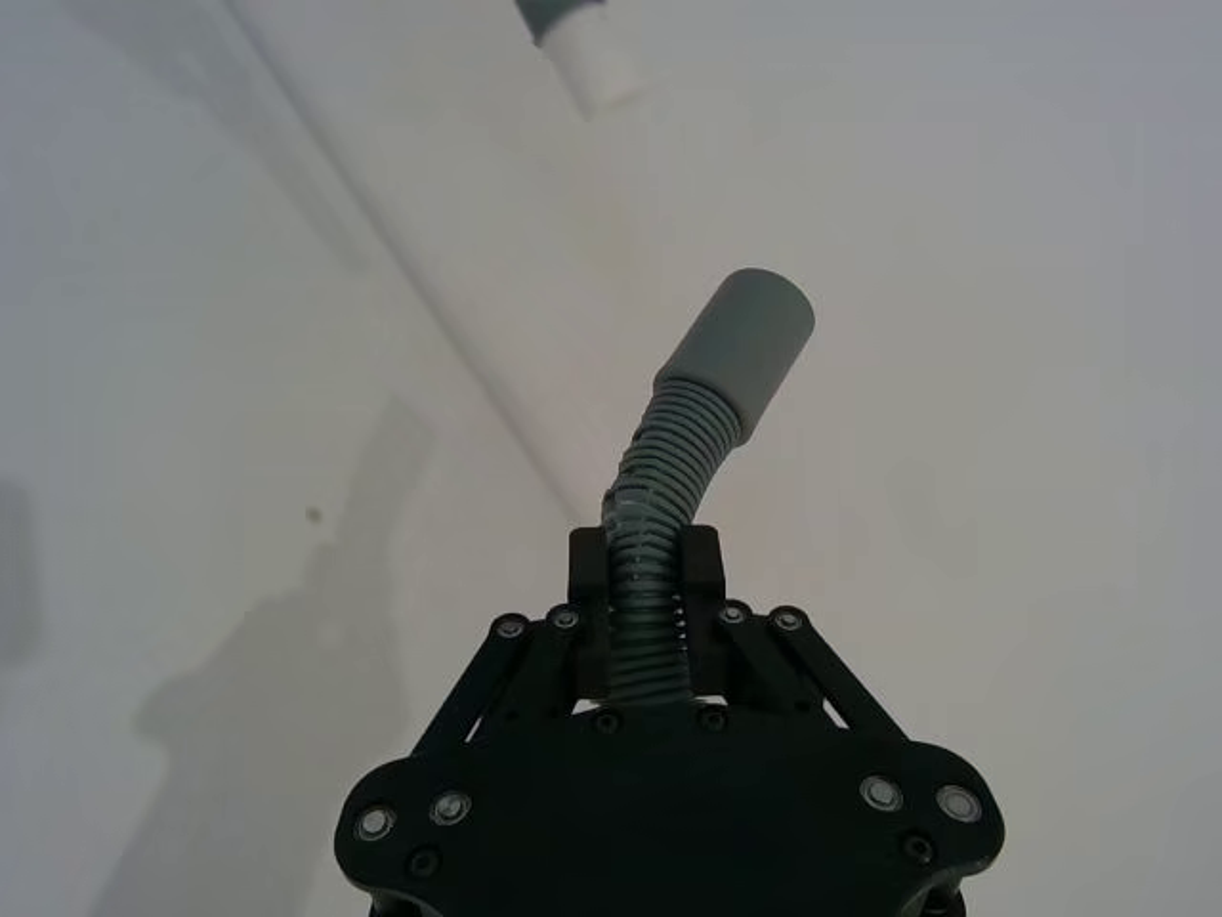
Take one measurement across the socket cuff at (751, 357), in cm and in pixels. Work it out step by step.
Actual span: about 2.6 cm
Endpoints: (697, 319), (783, 379)
Span in pixels = sqrt((783 - 697)^2 + (379 - 319)^2) = 105 px
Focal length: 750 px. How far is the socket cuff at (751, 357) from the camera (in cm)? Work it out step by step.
Distance from the camera = focal length * actual span / span in pixels = 750 * 2.6 / 105 = 18.6 cm
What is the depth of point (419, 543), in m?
0.284
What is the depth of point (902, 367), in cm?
37.0
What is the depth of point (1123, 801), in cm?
37.7
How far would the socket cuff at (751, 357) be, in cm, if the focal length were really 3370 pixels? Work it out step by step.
Distance from the camera = focal length * actual span / span in pixels = 3370 * 2.6 / 105 = 83.4 cm
